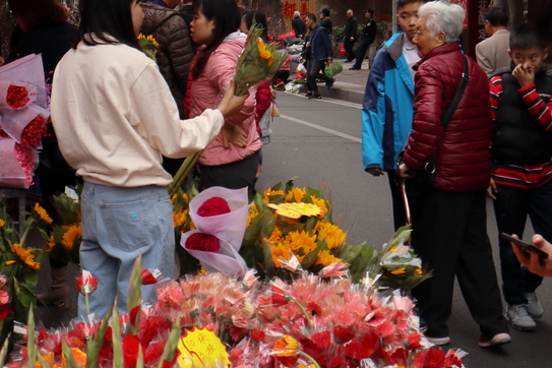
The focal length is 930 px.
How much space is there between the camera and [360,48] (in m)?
24.2

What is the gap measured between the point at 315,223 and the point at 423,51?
4.34ft

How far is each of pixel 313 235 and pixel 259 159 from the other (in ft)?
6.50

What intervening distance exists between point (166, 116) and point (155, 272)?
833mm

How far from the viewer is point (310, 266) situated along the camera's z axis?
313 cm

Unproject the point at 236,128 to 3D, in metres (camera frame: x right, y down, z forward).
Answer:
(-0.19, -0.26, 4.41)

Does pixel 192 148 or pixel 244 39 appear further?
pixel 244 39

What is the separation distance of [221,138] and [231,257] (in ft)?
6.60

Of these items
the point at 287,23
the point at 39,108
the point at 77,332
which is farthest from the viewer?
the point at 287,23

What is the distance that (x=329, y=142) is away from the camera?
12.6 metres

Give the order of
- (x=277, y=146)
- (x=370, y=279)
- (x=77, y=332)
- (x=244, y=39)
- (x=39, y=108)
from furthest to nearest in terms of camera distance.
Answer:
(x=277, y=146), (x=244, y=39), (x=39, y=108), (x=370, y=279), (x=77, y=332)

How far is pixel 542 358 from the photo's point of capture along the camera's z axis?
15.1 feet

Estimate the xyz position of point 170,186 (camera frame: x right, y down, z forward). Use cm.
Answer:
(-42, 1, 374)

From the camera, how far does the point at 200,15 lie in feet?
15.9

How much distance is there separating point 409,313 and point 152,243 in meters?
1.29

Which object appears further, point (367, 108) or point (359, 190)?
point (359, 190)

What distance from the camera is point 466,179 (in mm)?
4397

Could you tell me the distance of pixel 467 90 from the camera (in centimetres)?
434

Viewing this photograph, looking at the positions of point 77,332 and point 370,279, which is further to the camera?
point 370,279

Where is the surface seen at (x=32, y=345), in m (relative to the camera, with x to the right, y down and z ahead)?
(-0.33, 0.22, 1.27)

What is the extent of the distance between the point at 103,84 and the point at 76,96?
0.14 meters

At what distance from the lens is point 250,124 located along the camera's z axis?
5079mm

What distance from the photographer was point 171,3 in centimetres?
640
